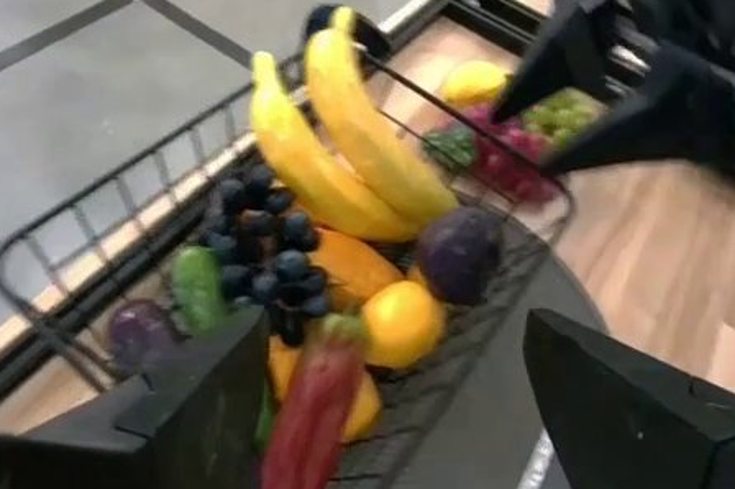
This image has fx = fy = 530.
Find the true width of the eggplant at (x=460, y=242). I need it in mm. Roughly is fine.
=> Around 54 mm
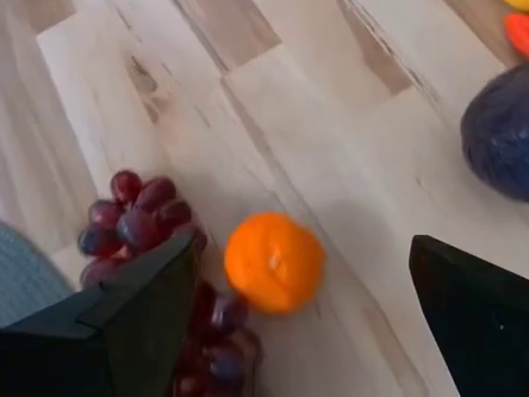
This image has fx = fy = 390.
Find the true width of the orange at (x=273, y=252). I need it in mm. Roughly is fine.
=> Around 43 mm
